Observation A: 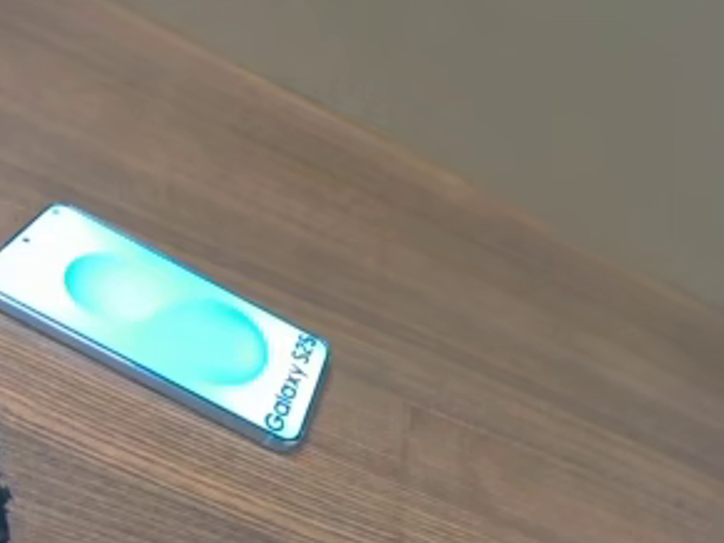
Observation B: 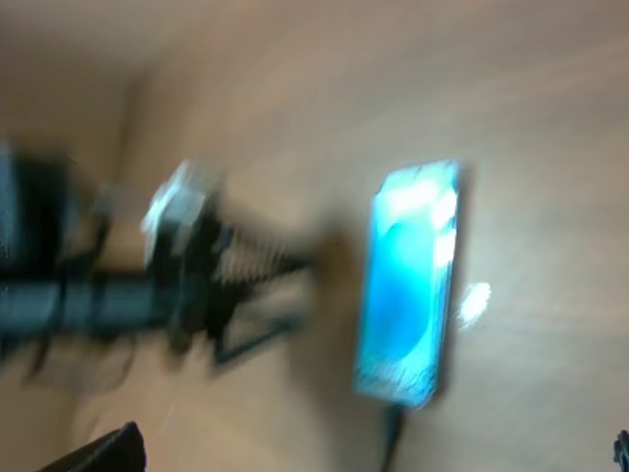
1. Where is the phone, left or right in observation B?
right
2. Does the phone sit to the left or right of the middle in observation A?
left
